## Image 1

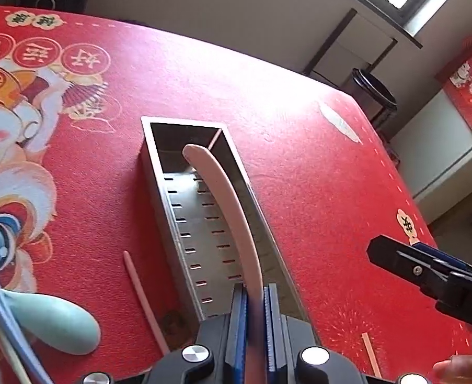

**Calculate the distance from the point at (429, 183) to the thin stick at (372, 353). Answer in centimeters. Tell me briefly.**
Estimated: 162.0 cm.

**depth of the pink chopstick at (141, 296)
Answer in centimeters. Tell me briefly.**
It's about 23.5 cm away.

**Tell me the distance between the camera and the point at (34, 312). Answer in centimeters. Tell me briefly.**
Around 17.6 cm.

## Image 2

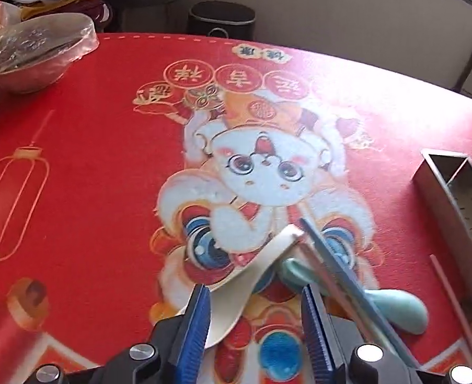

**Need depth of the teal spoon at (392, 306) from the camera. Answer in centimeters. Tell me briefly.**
Around 23.4 cm.

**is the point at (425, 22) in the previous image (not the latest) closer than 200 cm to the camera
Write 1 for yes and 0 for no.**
1

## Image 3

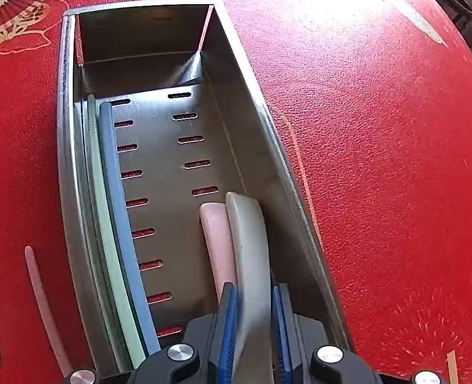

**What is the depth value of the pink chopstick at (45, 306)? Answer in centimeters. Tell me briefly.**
Its depth is about 12.2 cm.

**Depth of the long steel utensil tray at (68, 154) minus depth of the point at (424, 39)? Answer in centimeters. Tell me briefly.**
Estimated -21.6 cm.

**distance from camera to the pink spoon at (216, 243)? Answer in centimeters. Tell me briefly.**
14.4 cm or so.

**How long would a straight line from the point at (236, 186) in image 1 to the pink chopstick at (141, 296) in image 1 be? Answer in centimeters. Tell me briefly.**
Looks like 14.4 cm.

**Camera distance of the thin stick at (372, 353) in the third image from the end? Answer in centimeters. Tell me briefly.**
Around 30.3 cm.

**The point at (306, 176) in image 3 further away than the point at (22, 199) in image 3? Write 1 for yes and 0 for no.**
1

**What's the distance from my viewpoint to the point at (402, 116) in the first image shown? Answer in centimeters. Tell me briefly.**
I'd say 190.5 cm.

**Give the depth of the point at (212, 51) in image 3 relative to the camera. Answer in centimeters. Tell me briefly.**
Somewhere near 18.5 cm.

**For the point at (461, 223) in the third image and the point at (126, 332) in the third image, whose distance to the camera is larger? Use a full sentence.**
It would be the point at (461, 223) in the third image.

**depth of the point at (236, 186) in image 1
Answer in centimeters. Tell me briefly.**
Depth: 32.3 cm.

